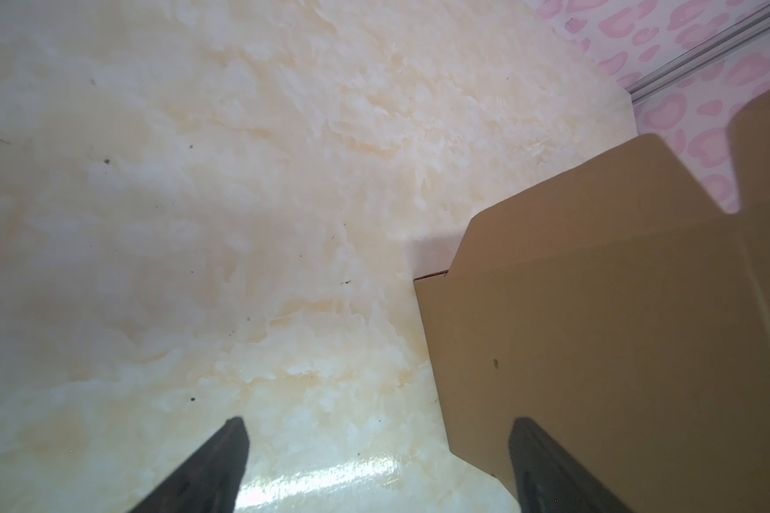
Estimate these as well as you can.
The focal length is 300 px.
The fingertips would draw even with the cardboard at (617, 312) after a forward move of 2.0 in.
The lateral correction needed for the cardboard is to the right.
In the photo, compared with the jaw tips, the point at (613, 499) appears lower.
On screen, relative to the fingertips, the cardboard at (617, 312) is higher.
